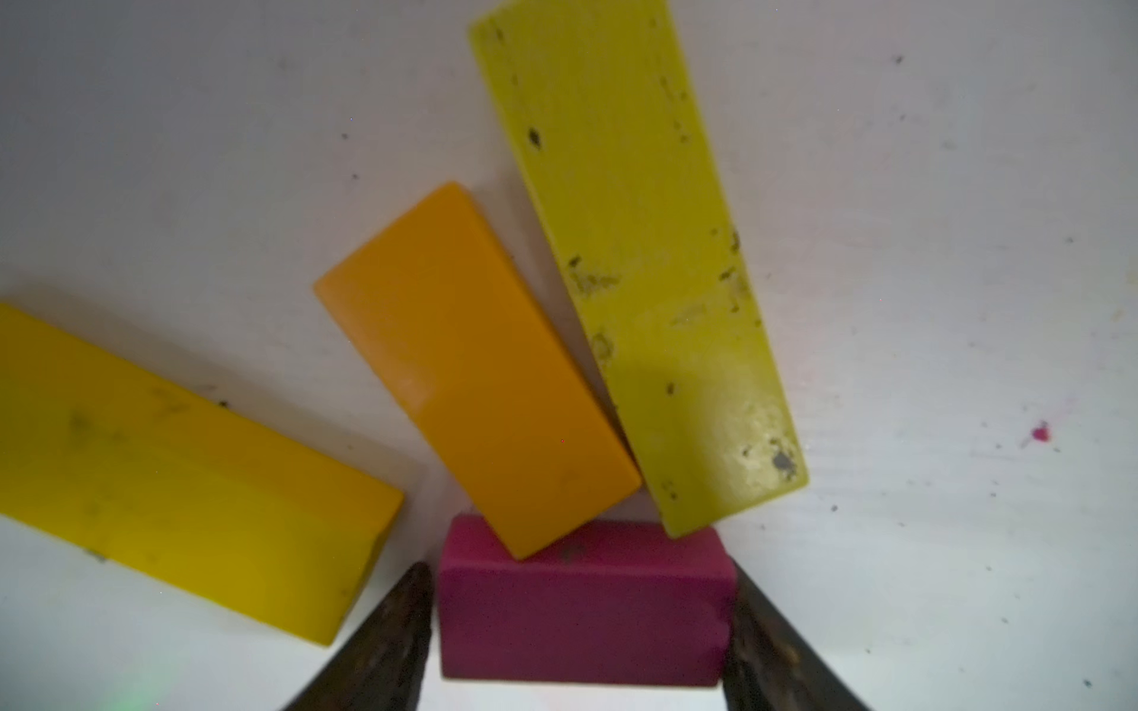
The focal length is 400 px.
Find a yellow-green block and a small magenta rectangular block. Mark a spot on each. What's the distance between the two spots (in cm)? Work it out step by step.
Yellow-green block: pixel (582, 63), depth ≈ 6.1 cm
Small magenta rectangular block: pixel (614, 608), depth ≈ 7.9 cm
Offset in the image plane ≈ 9.0 cm
Depth offset = 7.9 − 6.1 = 1.8 cm
Straight-line distance = √(offset in the image plane² + depth offset²) = √(9.0² + 1.8²) = 9.2 cm
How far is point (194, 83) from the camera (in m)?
0.070
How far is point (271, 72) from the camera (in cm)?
7.0
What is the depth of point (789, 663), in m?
0.065
